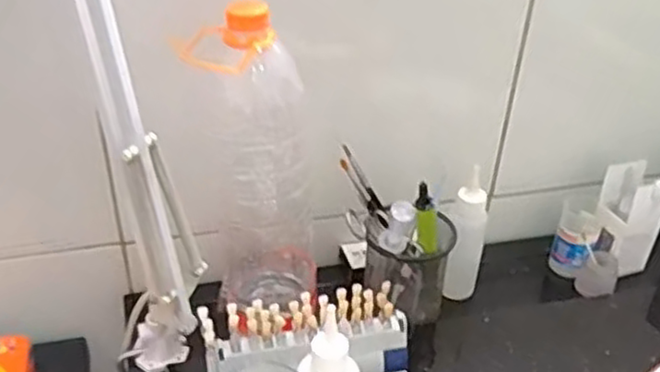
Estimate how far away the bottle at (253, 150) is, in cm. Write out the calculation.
Edges: (229, 2), (284, 304)
Real span ~ 27.0 cm
Span in the image = sqrt((284 - 229)**2 + (304 - 2)**2) = 307 px
Focal length ~ 710 px
Distance from the camera = focal length * real span / span in the image = 710 * 27.0 / 307 = 62.4 cm
